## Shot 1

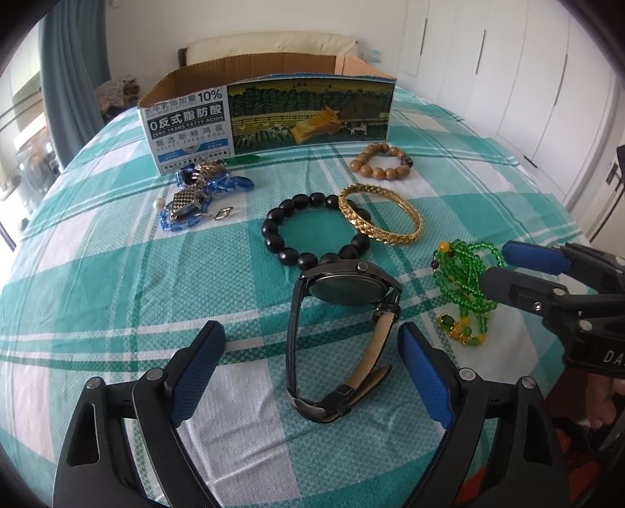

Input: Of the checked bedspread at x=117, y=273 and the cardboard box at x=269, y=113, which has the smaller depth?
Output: checked bedspread
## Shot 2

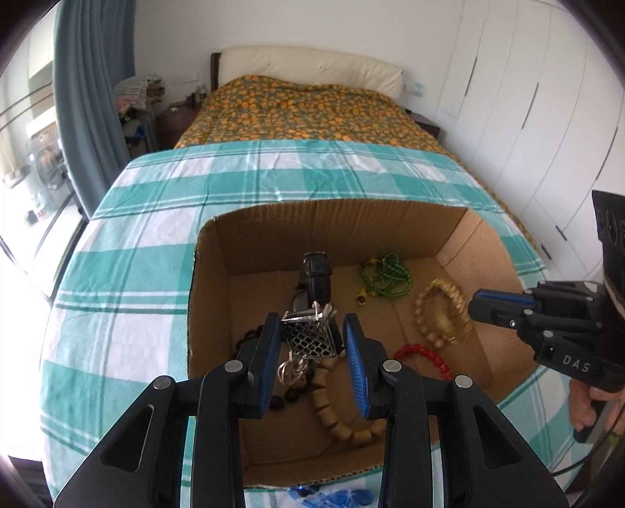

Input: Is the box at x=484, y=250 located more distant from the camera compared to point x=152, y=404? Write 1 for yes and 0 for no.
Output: 1
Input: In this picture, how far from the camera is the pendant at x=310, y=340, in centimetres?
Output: 12.3
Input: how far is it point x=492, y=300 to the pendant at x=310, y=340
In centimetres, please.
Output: 12.9
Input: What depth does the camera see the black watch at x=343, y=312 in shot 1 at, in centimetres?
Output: 12.8
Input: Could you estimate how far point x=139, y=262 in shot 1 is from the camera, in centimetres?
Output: 14.1
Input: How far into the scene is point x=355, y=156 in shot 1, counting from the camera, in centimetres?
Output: 23.8
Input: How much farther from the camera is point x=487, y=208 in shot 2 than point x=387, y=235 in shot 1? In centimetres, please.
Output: 28.7
